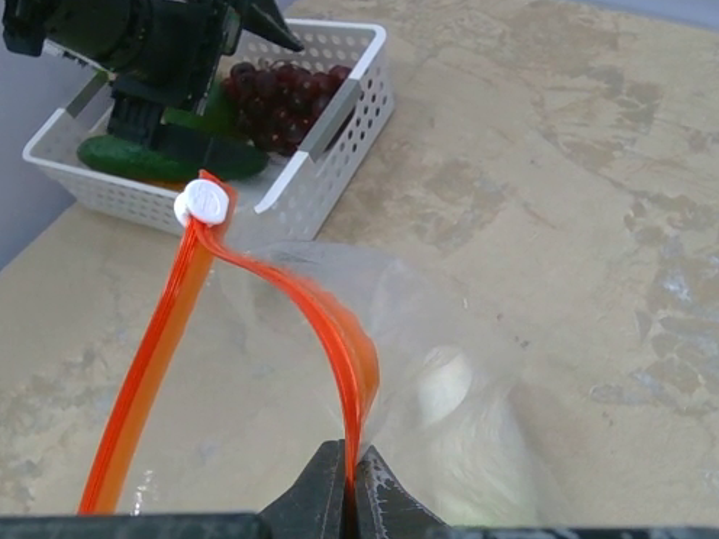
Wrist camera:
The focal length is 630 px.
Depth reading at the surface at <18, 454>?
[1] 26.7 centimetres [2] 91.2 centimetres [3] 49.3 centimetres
3
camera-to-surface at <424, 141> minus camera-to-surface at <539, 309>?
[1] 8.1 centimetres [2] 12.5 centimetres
2
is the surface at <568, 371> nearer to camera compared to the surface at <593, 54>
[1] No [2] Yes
2
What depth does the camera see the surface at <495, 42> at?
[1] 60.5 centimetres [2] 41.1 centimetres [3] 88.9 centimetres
1
